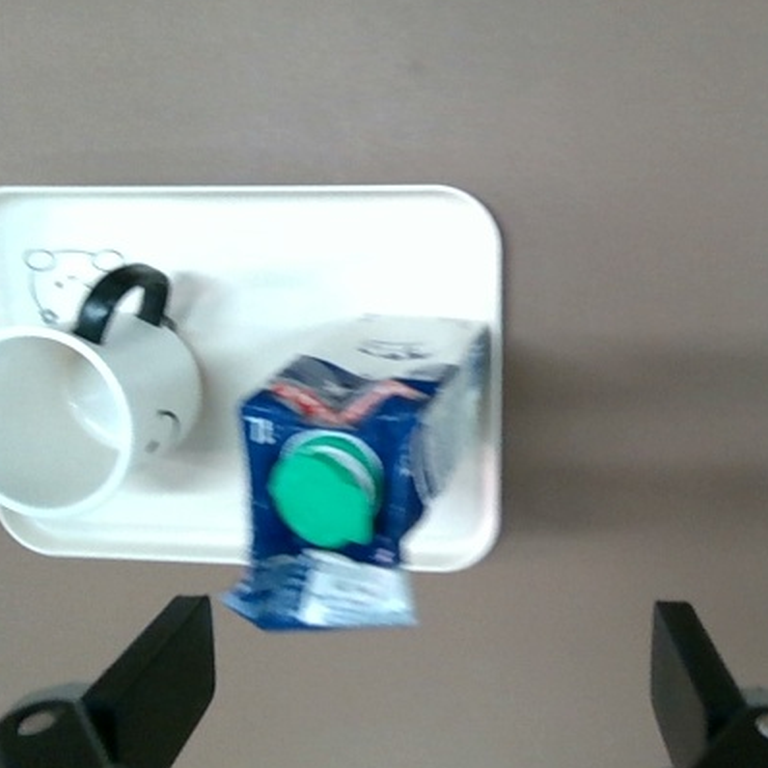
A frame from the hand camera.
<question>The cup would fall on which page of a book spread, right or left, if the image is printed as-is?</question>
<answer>left</answer>
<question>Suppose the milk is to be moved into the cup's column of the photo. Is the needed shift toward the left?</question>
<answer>yes</answer>
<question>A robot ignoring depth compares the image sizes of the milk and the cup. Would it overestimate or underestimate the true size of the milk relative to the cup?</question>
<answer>overestimate</answer>
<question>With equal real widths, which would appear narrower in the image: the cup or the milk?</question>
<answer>the cup</answer>
